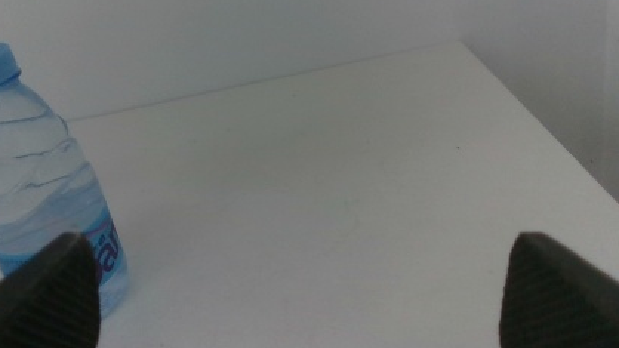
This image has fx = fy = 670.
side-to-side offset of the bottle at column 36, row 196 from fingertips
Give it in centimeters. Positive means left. +12.2
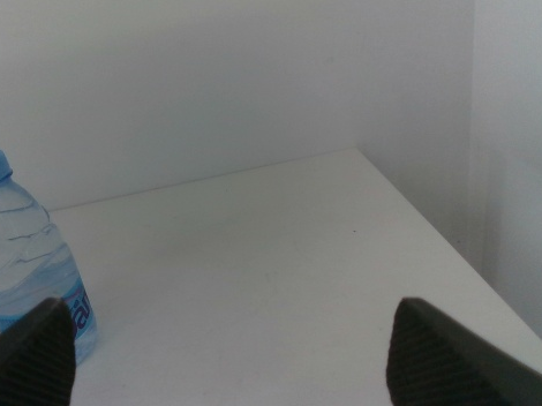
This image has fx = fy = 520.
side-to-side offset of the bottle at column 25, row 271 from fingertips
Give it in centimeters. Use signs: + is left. +12.2
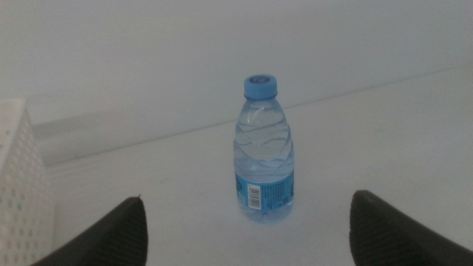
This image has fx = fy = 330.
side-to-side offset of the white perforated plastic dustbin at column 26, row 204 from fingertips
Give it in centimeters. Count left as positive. +20.0
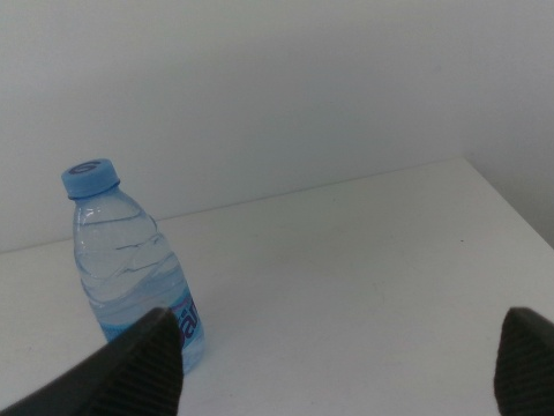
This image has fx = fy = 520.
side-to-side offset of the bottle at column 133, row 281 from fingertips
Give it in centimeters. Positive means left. +12.2
